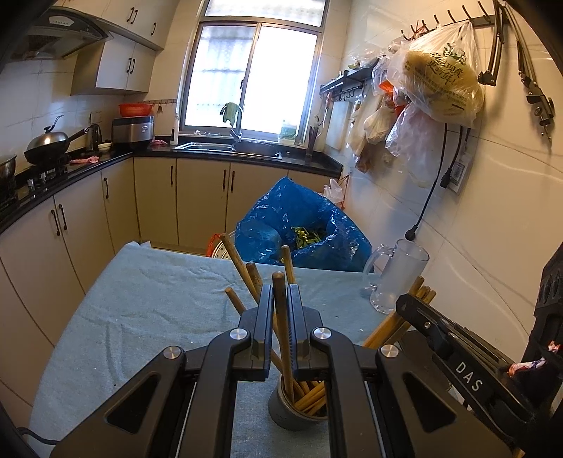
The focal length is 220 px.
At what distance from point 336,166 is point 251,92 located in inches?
39.81

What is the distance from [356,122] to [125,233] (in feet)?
5.309

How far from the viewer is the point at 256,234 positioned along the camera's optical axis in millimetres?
683

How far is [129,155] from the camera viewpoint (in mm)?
1109

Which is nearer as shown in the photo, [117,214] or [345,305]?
[345,305]

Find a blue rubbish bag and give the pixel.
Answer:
(302,225)

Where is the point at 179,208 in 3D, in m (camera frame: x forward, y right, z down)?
(1.388, -0.701, -0.186)

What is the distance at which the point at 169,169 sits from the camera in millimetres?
1245

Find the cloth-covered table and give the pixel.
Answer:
(140,302)

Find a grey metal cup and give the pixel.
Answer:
[287, 414]

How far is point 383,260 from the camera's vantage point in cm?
77.2

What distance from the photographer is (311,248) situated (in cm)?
57.0

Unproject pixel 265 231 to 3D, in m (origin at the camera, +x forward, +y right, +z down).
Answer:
(0.700, -0.048, -0.011)

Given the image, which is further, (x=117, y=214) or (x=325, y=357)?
(x=117, y=214)

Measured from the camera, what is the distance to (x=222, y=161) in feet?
4.135

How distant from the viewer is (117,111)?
1236 mm

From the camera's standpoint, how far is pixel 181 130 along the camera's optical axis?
1679 mm

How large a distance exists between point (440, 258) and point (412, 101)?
438 mm

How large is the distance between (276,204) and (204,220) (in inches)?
35.26

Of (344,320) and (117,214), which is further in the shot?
(117,214)
